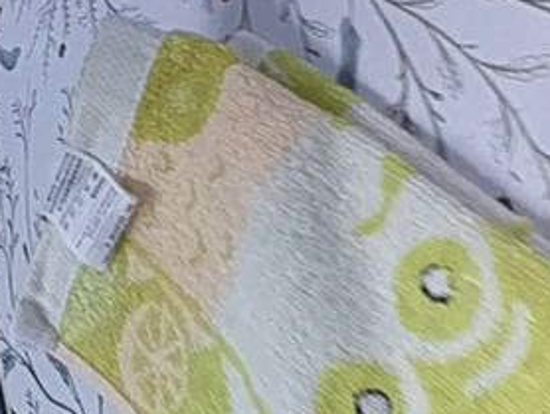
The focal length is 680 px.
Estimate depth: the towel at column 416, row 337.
About 0.16 m
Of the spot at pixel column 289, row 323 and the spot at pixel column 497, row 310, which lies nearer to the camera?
The spot at pixel column 497, row 310
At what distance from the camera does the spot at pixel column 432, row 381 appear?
About 0.15 m
